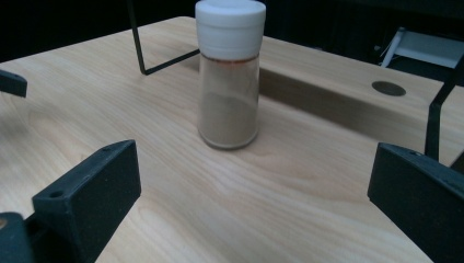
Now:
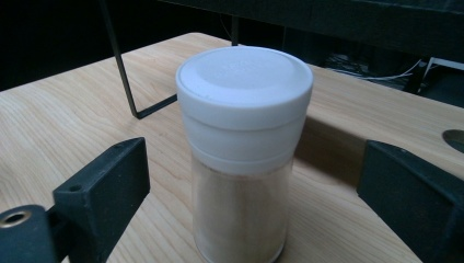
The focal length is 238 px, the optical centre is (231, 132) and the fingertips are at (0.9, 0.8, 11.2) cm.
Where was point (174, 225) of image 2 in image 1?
[183, 131]
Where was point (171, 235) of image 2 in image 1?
[181, 136]
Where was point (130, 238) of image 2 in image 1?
[153, 138]
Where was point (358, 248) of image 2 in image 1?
[305, 139]
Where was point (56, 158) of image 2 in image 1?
[86, 98]
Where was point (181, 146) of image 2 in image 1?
[181, 90]
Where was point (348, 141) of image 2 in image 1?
[305, 87]
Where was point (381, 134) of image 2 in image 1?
[329, 83]
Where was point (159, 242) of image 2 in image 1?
[173, 139]
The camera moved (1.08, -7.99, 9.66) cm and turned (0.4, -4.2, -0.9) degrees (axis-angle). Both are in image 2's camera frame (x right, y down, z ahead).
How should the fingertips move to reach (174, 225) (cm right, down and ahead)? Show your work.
Match in image 1: (183, 131)
Lens distortion: small
Without the rotation = (183, 131) rotated by (-0.4, 4.2, 0.9) degrees = (201, 132)
Disparity in y = 132 − 225 = -93 px
Pixels from centre = 132 − 132 = 0 px
Depth = (focal length × move down − pixels from centre × move ahead) ÷ disparity = (238 × (-7.99) − 0 × 9.66) ÷ (-93) = (-1901.62 − 0) ÷ (-93) = -1901.62 ÷ (-93) = 20.4 cm
Right of the camera = (x − centre x) × depth ÷ focal length = (174 − 231) × 20.4 ÷ 238 = -4.9 cm
Down from the camera = (y − centre y) × depth ÷ focal length = (225 − 132) × 20.4 ÷ 238 = 8.0 cm
Offset = (right, down, depth) − fingertips = (-4.9, 8.0, 20.4) − (0.9, 0.8, 11.2) = (-5.8, 7.2, 9.2) cm
Between the fingers? no
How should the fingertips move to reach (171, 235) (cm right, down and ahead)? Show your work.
Match in image 1: (181, 136)
Lens distortion: small
Without the rotation = (181, 136) rotated by (-0.4, 4.2, 0.9) degrees = (199, 137)
Disparity in y = 137 − 235 = -98 px
Pixels from centre = 137 − 132 = 5 px
Depth = (focal length × move down − pixels from centre × move ahead) ÷ disparity = (238 × (-7.99) − 5 × 9.66) ÷ (-98) = (-1901.62 − 48.3) ÷ (-98) = -1949.92 ÷ (-98) = 19.9 cm
Right of the camera = (x − centre x) × depth ÷ focal length = (171 − 231) × 19.9 ÷ 238 = -5.0 cm
Down from the camera = (y − centre y) × depth ÷ focal length = (235 − 132) × 19.9 ÷ 238 = 8.6 cm
Offset = (right, down, depth) − fingertips = (-5.0, 8.6, 19.9) − (0.9, 0.8, 11.2) = (-5.9, 7.8, 8.7) cm
Between the fingers? no
